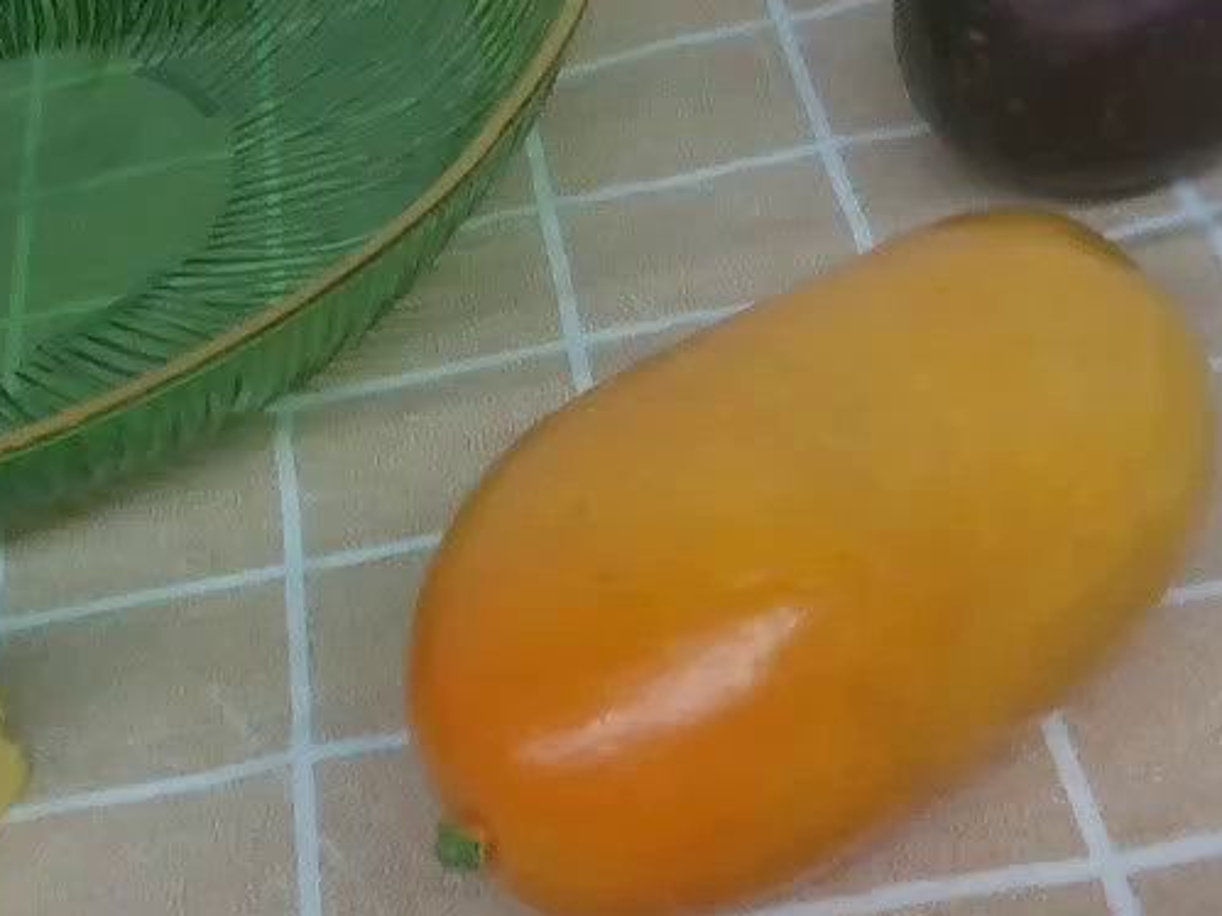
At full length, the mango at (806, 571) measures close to 4 in.
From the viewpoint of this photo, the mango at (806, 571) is 10 in away.
